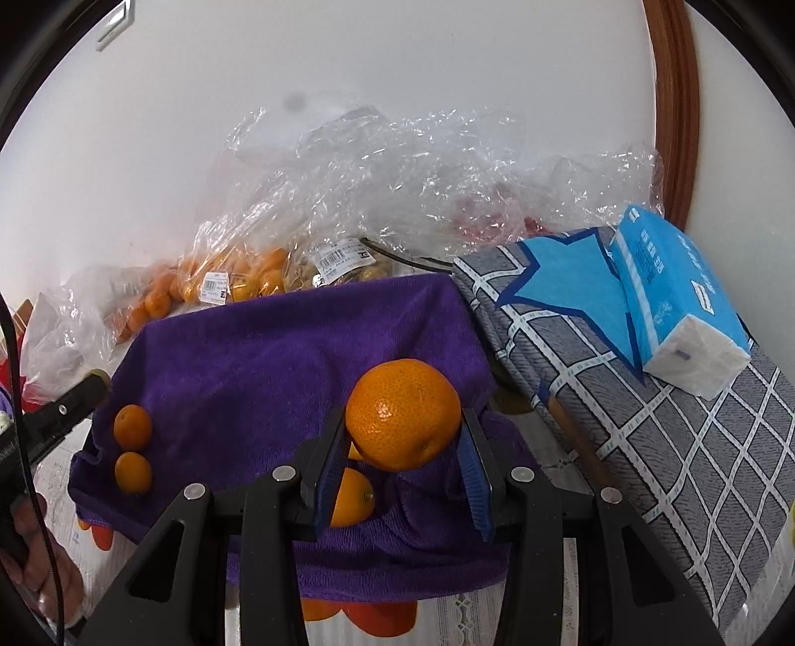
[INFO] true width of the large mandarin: 41mm
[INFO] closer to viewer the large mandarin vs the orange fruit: The large mandarin
